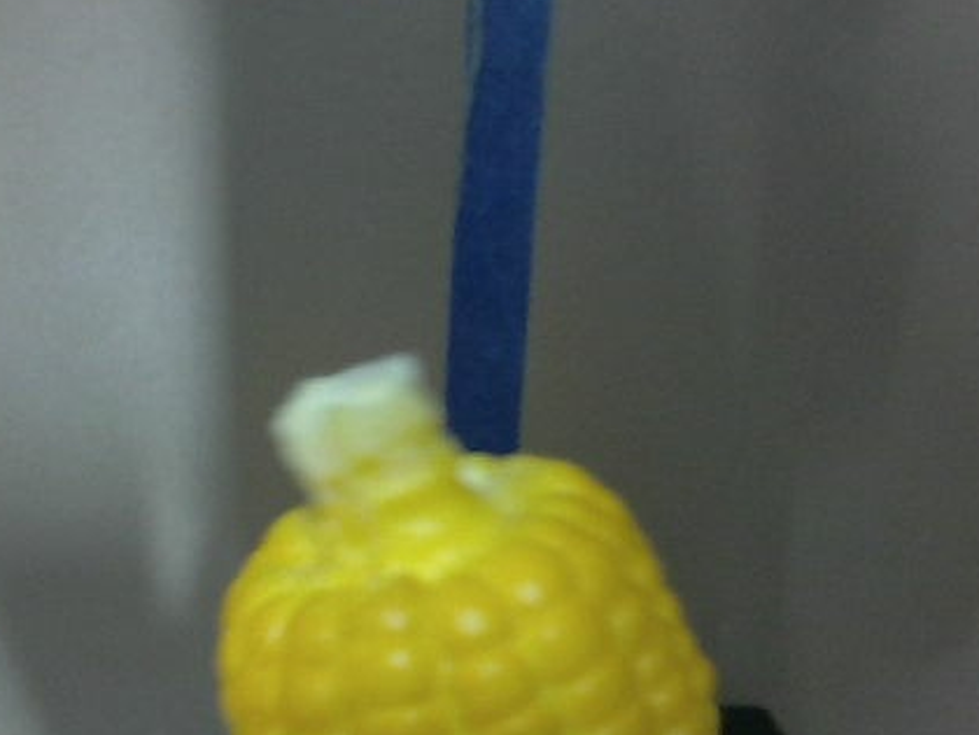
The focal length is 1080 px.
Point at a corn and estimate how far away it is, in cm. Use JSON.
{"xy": [467, 677], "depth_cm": 10.4}
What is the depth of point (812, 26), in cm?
13.2
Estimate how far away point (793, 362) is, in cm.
14.1
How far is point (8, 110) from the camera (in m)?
0.130
